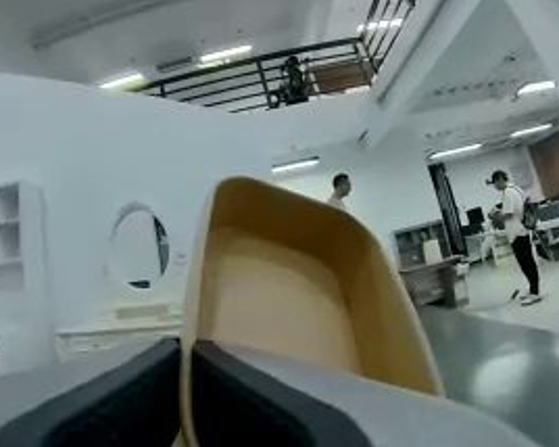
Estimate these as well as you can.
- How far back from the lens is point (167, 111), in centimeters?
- ~216.3 centimeters
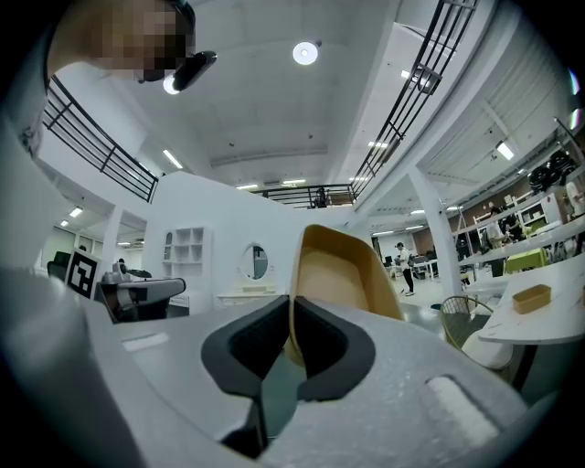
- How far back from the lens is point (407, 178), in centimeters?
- ~201.8 centimeters
